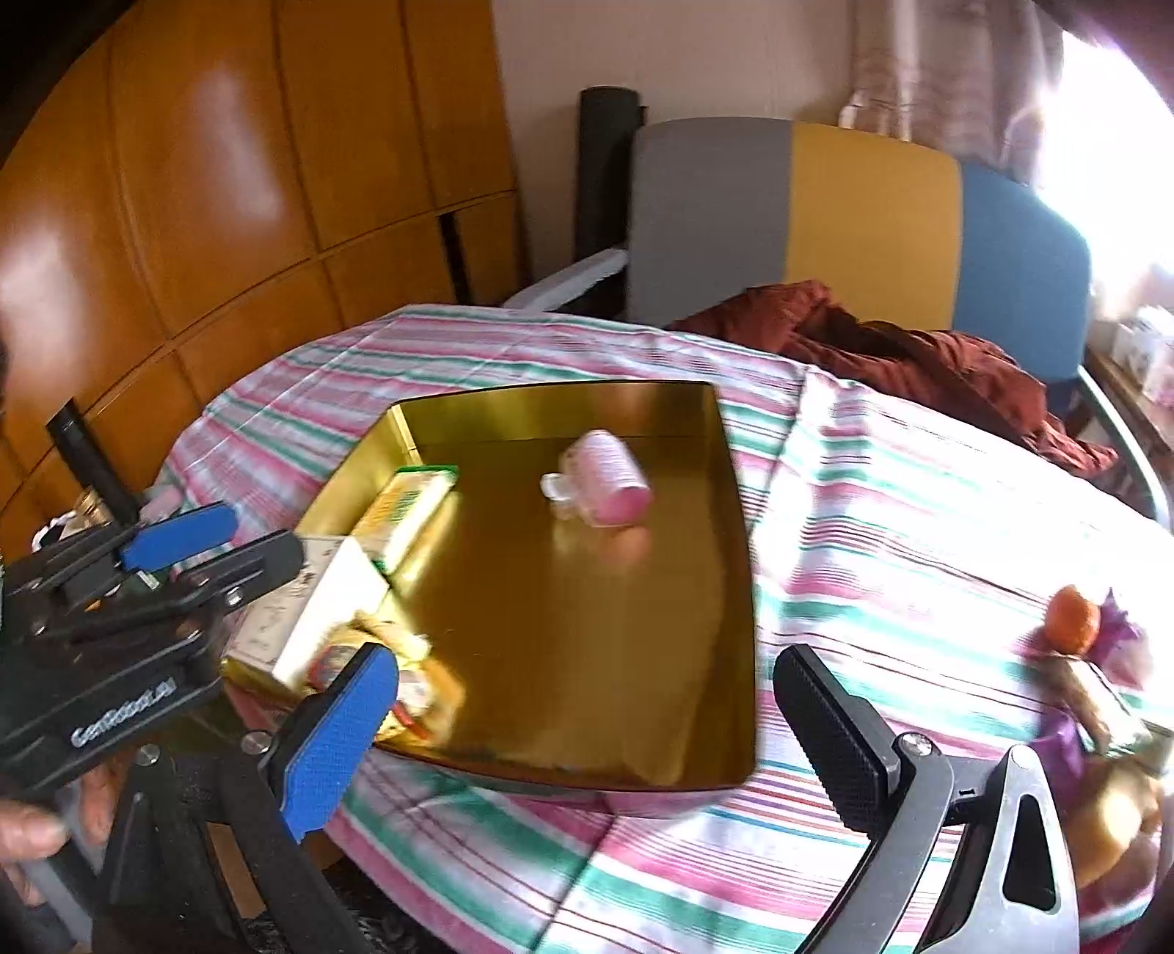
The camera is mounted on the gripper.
**Question:** Which side should I shove the striped cloth located at (x=915, y=544) from, right or left, so it slides out of the frame across the more distant side edge?
**Answer:** right

**Question:** For a narrow frame that holds only half the photo, right or left, which half should go in so the part of the striped cloth located at (x=915, y=544) is included?
**Answer:** right

